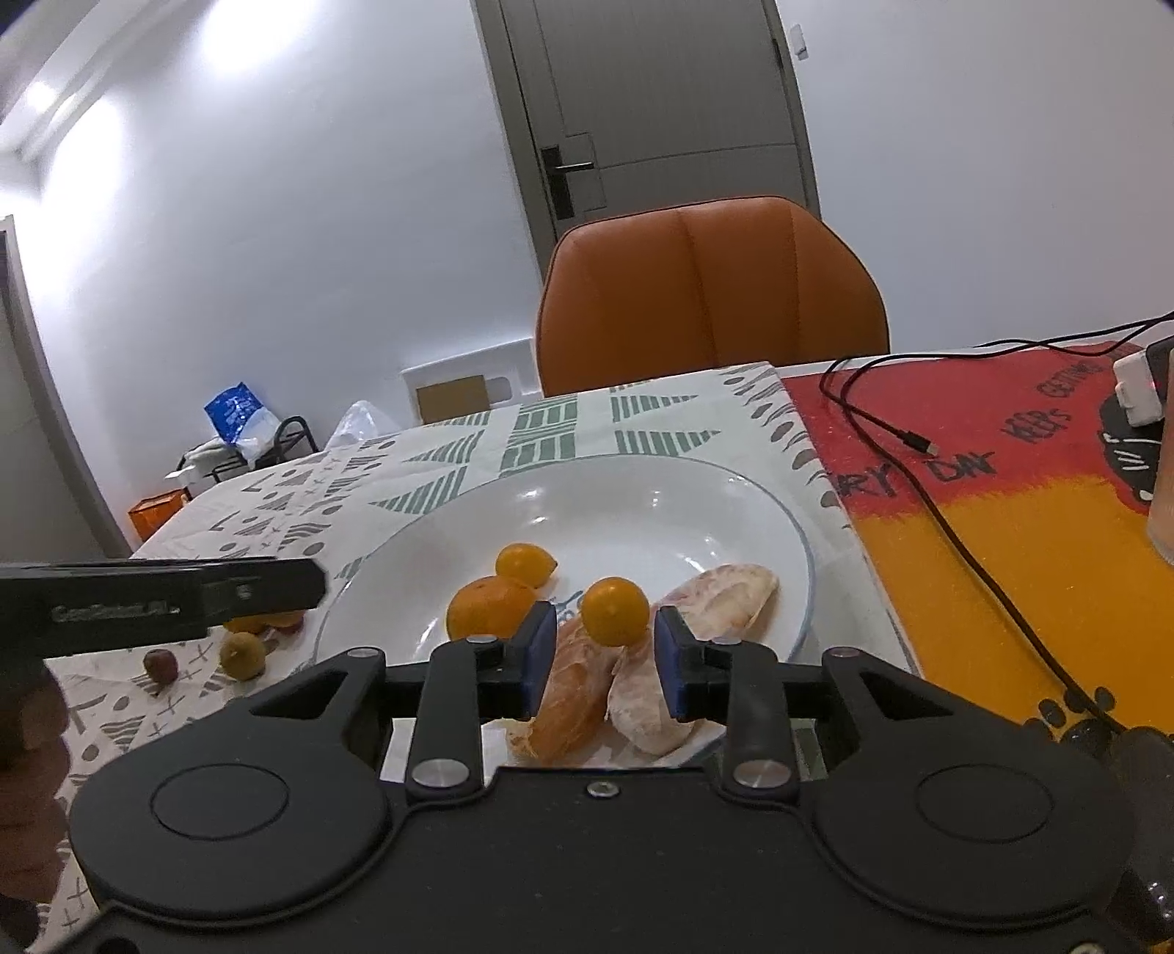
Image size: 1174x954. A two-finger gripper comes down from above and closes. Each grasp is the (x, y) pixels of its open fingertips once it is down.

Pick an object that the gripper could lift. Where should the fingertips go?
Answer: [[205, 680], [297, 650]]

